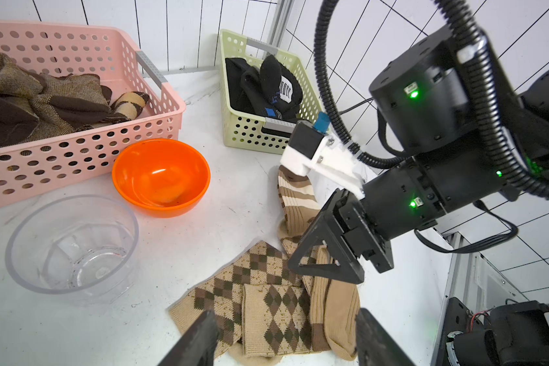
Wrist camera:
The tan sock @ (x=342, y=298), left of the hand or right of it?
right
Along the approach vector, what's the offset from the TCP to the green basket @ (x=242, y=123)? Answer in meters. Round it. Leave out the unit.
0.33
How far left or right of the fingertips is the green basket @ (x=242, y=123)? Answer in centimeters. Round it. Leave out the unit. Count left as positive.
+6
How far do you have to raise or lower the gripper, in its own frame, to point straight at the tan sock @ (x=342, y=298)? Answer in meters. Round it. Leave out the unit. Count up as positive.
-0.18
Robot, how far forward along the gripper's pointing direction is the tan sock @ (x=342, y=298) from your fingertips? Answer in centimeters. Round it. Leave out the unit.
15
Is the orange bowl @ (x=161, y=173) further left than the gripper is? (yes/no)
yes
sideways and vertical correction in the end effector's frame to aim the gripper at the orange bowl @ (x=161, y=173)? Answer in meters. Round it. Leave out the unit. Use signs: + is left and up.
+0.17, -0.03
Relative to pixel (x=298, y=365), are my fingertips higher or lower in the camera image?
higher
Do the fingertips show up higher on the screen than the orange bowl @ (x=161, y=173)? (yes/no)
no
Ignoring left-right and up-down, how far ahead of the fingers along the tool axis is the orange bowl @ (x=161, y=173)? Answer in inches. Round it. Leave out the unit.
9
